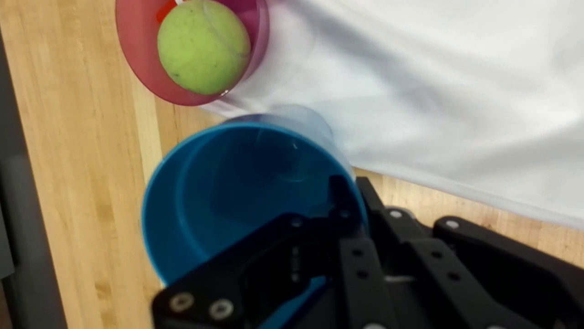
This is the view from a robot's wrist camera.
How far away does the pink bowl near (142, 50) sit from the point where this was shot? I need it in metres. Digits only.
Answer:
0.248
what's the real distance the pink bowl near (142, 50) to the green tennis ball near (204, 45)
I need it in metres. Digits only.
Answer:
0.072
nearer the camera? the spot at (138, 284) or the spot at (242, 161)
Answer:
spot at (242, 161)
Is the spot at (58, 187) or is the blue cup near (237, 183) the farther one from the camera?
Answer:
spot at (58, 187)
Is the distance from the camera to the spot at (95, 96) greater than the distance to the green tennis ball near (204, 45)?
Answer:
yes
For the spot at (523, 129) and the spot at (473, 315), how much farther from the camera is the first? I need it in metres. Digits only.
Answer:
0.147
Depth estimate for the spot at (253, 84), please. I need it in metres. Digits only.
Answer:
0.274
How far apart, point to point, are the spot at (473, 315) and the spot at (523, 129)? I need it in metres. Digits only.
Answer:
0.193
